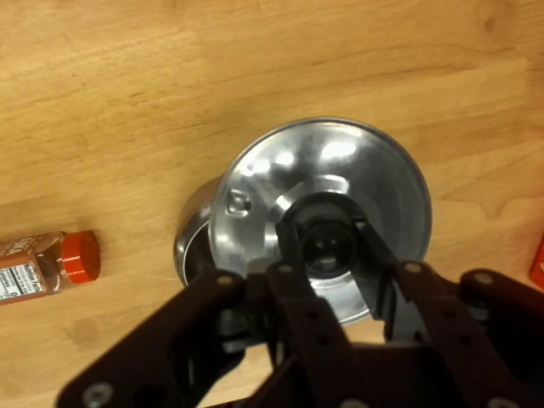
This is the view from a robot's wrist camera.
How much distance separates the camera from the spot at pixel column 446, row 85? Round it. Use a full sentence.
From where the picture was taken, the spot at pixel column 446, row 85 is about 36 cm away.
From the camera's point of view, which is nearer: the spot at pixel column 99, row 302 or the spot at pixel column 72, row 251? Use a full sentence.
Comparing the spot at pixel column 99, row 302 and the spot at pixel column 72, row 251, the smaller distance from the camera belongs to the spot at pixel column 72, row 251.
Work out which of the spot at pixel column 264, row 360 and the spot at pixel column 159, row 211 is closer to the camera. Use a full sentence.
For the spot at pixel column 264, row 360 versus the spot at pixel column 159, row 211, closer to the camera is the spot at pixel column 159, row 211.
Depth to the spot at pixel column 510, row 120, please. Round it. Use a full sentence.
Along the camera's viewing axis, the spot at pixel column 510, row 120 is 38 cm out.
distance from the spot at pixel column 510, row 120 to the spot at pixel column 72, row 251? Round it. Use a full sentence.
As the crow flies, the spot at pixel column 510, row 120 to the spot at pixel column 72, row 251 is 39 cm.
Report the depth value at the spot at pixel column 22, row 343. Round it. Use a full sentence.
The image puts the spot at pixel column 22, row 343 at a depth of 39 cm.
